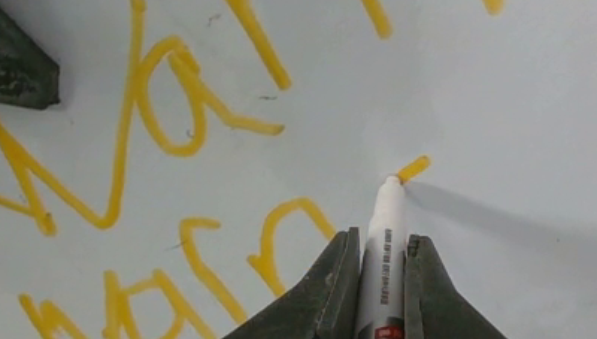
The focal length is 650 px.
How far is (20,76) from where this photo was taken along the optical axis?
0.178 meters

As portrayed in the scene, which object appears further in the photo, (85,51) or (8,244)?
(8,244)

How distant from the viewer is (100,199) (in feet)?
0.647

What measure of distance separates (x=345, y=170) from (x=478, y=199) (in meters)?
0.040

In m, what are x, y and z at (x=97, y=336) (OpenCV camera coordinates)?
(-0.061, 0.052, 0.216)

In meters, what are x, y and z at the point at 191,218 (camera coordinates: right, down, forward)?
(-0.030, 0.014, 0.196)

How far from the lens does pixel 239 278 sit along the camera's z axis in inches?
7.97

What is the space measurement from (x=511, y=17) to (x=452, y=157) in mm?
42

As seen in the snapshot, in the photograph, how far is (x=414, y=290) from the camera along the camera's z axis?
0.345 feet

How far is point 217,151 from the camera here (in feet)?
0.615

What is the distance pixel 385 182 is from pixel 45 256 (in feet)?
0.341

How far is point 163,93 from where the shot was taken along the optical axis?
18.3 cm

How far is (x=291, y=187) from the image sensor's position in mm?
189

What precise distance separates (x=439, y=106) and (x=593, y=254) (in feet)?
0.228

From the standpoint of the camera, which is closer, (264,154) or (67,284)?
(264,154)

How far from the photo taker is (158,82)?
0.181 meters

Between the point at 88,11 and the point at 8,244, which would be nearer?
the point at 88,11

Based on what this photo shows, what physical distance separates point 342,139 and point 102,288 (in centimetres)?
8.8

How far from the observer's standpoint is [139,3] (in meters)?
0.173

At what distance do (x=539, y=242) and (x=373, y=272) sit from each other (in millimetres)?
82

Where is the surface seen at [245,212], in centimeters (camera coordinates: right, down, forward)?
(-1.4, 1.3, 19.4)
